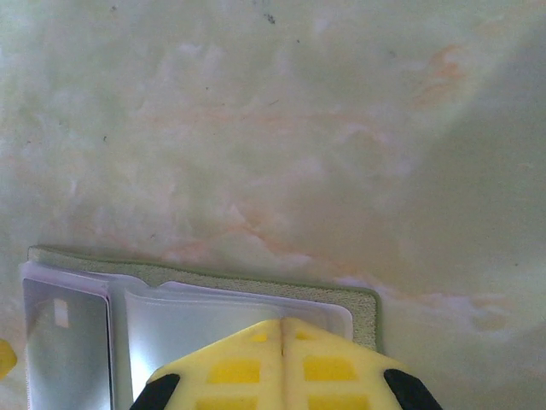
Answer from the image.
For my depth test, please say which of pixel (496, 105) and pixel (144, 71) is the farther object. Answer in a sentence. Between pixel (496, 105) and pixel (144, 71), the one lying at greater depth is pixel (144, 71).
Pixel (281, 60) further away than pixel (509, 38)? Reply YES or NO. YES.
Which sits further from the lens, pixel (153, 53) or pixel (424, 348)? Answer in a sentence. Comparing pixel (153, 53) and pixel (424, 348), the more distant object is pixel (153, 53).
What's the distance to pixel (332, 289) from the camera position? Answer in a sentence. The z-distance from the camera to pixel (332, 289) is 3.7 inches.
